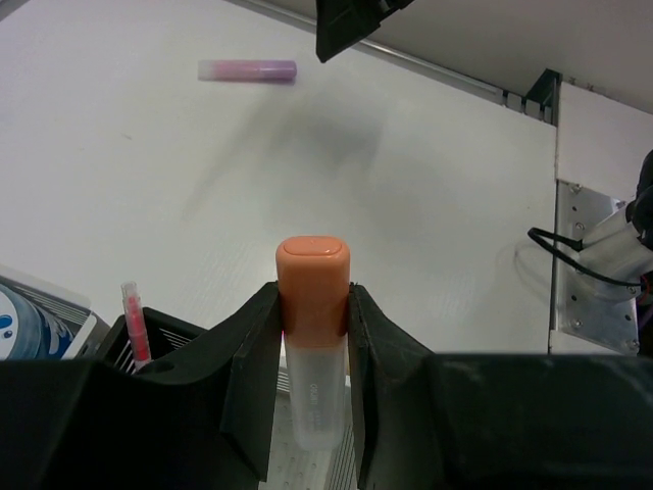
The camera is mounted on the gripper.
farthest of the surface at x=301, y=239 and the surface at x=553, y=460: The surface at x=301, y=239.
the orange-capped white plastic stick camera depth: 12.7 cm.
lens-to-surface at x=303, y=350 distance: 14.6 cm.
